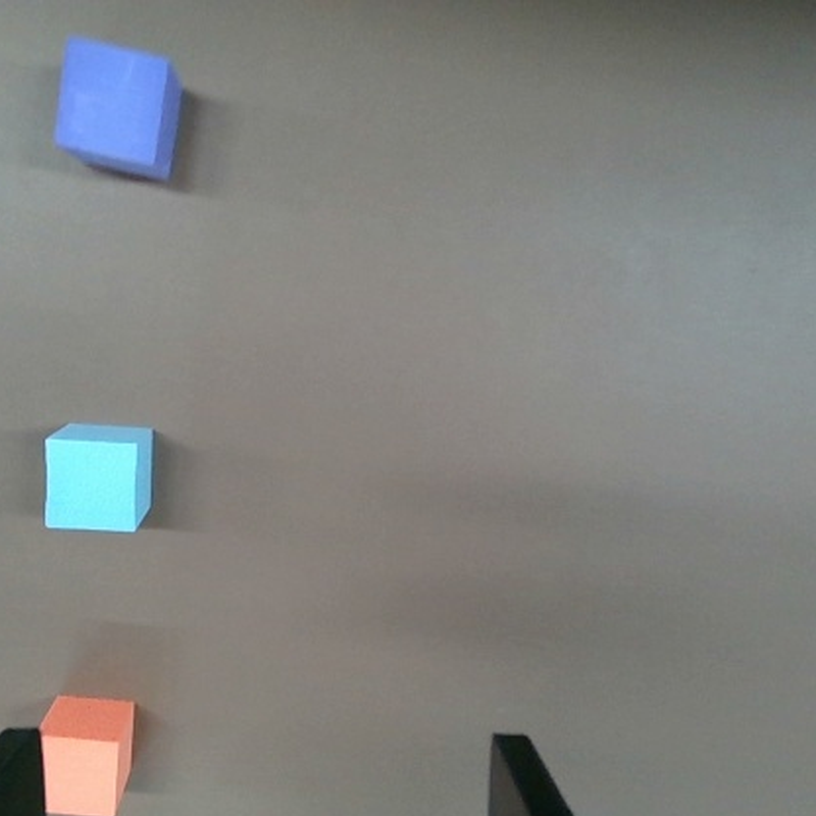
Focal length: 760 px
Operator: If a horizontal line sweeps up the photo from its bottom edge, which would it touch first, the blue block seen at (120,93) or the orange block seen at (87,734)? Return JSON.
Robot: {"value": "the orange block"}
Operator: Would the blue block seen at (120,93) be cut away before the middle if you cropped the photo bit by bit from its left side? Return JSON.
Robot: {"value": "yes"}
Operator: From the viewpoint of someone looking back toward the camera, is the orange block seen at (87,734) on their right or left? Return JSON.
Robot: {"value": "right"}
